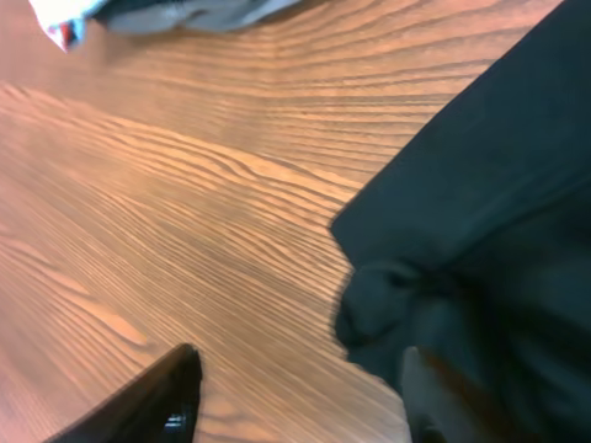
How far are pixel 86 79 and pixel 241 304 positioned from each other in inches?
12.18

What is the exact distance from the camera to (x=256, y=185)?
0.902ft

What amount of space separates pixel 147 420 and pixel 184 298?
243mm

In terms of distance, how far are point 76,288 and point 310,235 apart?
0.842 ft

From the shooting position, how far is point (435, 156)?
211mm

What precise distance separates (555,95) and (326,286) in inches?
5.97

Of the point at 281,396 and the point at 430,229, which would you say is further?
the point at 281,396

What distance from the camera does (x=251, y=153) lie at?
0.28 m

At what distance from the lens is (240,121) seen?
0.29 metres

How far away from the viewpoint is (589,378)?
0.16 m

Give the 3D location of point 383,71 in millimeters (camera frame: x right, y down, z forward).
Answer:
(52, -88, 234)

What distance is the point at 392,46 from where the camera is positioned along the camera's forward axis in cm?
23.3

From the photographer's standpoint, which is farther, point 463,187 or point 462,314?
point 463,187

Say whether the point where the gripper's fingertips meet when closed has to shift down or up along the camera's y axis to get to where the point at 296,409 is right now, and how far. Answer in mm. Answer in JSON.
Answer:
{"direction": "down", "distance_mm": 77}

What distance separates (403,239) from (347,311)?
0.162 ft

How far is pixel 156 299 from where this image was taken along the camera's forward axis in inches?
12.38

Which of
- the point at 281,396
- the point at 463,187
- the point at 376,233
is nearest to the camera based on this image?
the point at 463,187

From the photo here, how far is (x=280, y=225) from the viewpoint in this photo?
260 millimetres

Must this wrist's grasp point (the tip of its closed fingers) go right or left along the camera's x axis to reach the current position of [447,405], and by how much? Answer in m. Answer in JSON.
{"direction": "right", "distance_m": 0.025}

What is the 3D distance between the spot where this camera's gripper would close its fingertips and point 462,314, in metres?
0.10

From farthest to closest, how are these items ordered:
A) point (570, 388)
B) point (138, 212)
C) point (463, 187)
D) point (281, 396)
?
point (138, 212), point (281, 396), point (463, 187), point (570, 388)

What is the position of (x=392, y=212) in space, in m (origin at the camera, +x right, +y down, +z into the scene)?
(0.053, -0.005, 0.219)

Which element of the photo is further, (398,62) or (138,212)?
(138,212)

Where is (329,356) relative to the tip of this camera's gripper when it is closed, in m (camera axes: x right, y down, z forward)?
(0.019, 0.043, 0.135)

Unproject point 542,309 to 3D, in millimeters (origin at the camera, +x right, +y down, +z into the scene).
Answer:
(110, 39, 176)

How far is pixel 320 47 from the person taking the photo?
26.1 cm

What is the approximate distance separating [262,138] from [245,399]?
0.570ft
